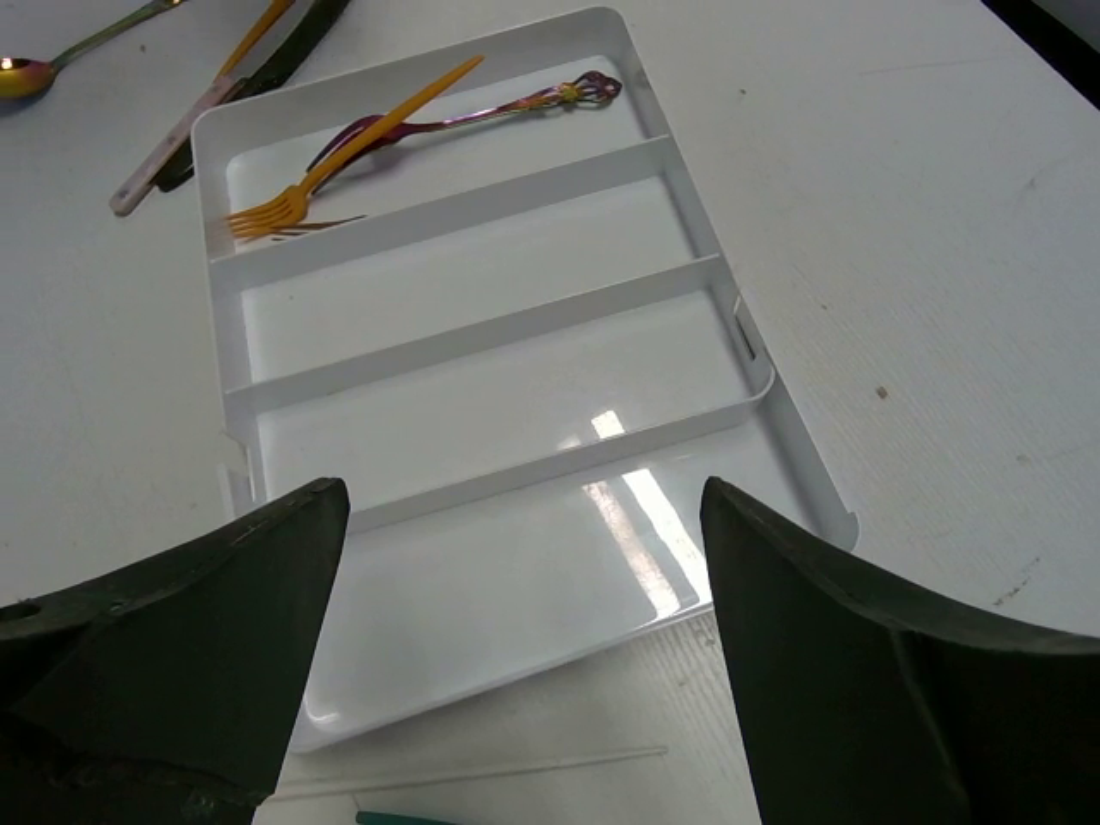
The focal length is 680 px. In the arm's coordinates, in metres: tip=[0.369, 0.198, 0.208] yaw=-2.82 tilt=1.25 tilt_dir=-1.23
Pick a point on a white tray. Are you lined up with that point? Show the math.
White tray: at (525, 361)
Where the gripper would land, going straight down: (557, 595)
Offset right in the picture ≈ -0.018 m
Offset up in the picture ≈ 0.123 m
Picture right, in the arm's axes = (cos(yaw), sin(yaw)) = (cos(-2.82), sin(-2.82)) = (-0.949, -0.316)
Picture up, in the arm's axes = (-sin(yaw), cos(yaw)) = (0.316, -0.949)
Move = offset right × picture right + offset up × picture up = -0.018 × (-0.949, -0.316) + 0.123 × (0.316, -0.949) = (0.056, -0.111) m
Goal = tip + move = (0.369, 0.198) + (0.056, -0.111) = (0.425, 0.087) m
Distance to move = √(0.056² + (-0.111)²) = 0.124 m
Lined up (within 0.02 m)? 0.124 ≥ 0.02, so no
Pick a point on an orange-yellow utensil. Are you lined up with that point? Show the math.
Orange-yellow utensil: at (287, 207)
Where the gripper would land, going straight down: (557, 595)
Offset right in the picture ≈ -0.164 m
Offset up in the picture ≈ 0.226 m
Picture right, in the arm's axes = (cos(yaw), sin(yaw)) = (cos(-2.82), sin(-2.82)) = (-0.949, -0.316)
Picture up, in the arm's axes = (-sin(yaw), cos(yaw)) = (0.316, -0.949)
Move = offset right × picture right + offset up × picture up = -0.164 × (-0.949, -0.316) + 0.226 × (0.316, -0.949) = (0.227, -0.163) m
Goal = tip + move = (0.369, 0.198) + (0.227, -0.163) = (0.596, 0.035) m
Distance to move = √(0.227² + (-0.163)²) = 0.279 m
Lined up (within 0.02 m)? 0.279 ≥ 0.02, so no
